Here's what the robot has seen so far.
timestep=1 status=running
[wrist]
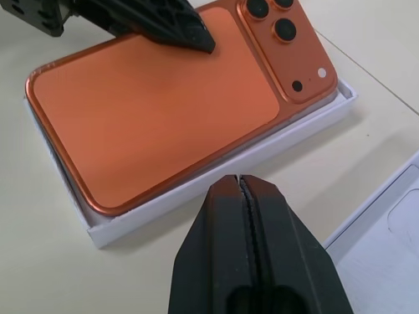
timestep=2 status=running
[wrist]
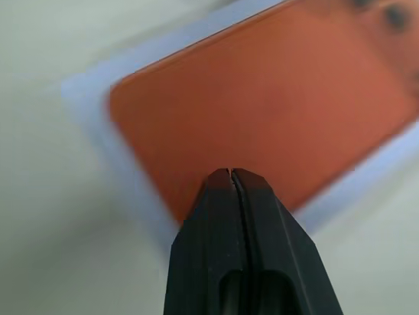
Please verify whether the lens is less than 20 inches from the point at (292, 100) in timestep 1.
Yep.

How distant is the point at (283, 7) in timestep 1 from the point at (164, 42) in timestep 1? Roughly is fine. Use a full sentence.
The point at (164, 42) in timestep 1 and the point at (283, 7) in timestep 1 sit about 3 inches from each other.

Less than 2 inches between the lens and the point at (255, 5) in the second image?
Nope.

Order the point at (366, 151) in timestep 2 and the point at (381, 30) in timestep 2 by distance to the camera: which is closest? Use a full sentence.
Depth-wise, of the point at (366, 151) in timestep 2 and the point at (381, 30) in timestep 2, the nearer is the point at (366, 151) in timestep 2.

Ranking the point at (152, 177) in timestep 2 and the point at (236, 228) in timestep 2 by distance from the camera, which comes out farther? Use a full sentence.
Checking the point at (152, 177) in timestep 2 against the point at (236, 228) in timestep 2, the farther from the camera turns out to be the point at (152, 177) in timestep 2.

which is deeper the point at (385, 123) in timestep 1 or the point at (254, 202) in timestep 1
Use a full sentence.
From the camera's viewpoint, the farther of the point at (385, 123) in timestep 1 and the point at (254, 202) in timestep 1 is the point at (385, 123) in timestep 1.

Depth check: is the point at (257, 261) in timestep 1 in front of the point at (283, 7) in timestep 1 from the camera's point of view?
Yep.

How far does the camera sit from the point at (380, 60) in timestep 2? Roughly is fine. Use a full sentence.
Looking through the camera, the point at (380, 60) in timestep 2 is about 5 inches away.

